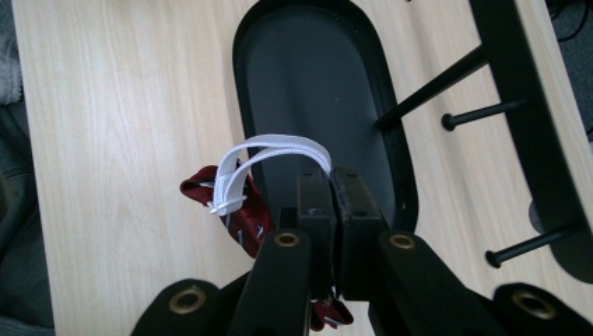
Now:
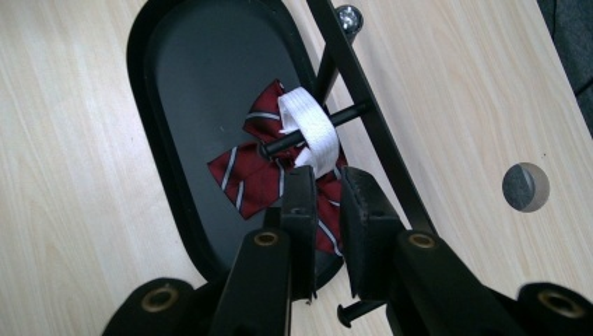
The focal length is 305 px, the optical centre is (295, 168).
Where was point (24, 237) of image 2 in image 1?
[100, 193]
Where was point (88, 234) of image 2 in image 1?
[161, 199]
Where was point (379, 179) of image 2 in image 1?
[428, 189]
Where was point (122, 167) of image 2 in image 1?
[203, 142]
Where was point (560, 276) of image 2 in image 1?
[570, 296]
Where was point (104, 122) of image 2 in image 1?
[193, 99]
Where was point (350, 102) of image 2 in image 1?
[410, 119]
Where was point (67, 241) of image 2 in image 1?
[140, 203]
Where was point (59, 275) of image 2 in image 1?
[127, 234]
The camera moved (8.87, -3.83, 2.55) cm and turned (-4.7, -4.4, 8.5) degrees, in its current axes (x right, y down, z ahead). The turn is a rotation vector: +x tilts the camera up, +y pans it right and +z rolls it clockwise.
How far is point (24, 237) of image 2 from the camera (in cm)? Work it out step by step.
Match in image 1: (100, 193)
Lens distortion: small
With the camera's turn undone = (100, 193) rotated by (4.7, 4.4, -8.5) degrees = (136, 193)
Parallax in x = 136 − 24 = 112 px
Pixels from centre = 136 − 295 = -159 px
Depth = (focal length × move right − pixels from centre × move ahead) / parallax = (305 × 8.87 − (-159) × 2.55) / 112 = (2705.35 − (-405.45)) / 112 = 3110.8 / 112 = 27.8 cm
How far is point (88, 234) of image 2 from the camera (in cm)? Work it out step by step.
Match in image 1: (161, 199)
Lens distortion: small
With the camera's turn undone = (161, 199) rotated by (4.7, 4.4, -8.5) degrees = (193, 190)
Parallax in x = 193 − 88 = 105 px
Pixels from centre = 193 − 295 = -102 px
Depth = (focal length × move right − pixels from centre × move ahead) / parallax = (305 × 8.87 − (-102) × 2.55) / 105 = (2705.35 − (-260.1)) / 105 = 2965.45 / 105 = 28.2 cm
